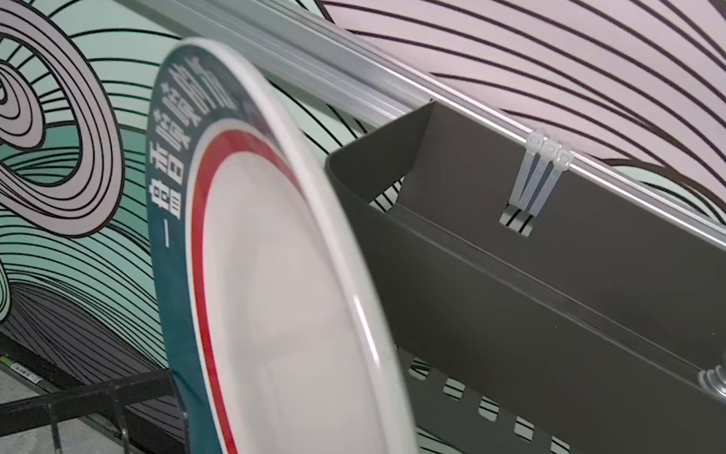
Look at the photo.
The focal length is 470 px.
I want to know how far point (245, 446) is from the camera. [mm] approx. 178 mm
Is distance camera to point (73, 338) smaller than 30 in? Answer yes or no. yes
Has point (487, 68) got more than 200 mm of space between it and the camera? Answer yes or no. yes
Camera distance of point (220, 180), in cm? approx. 15.3 cm
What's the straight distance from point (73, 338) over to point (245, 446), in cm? approx. 41.2 cm
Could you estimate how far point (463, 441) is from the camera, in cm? approx. 14.2 cm
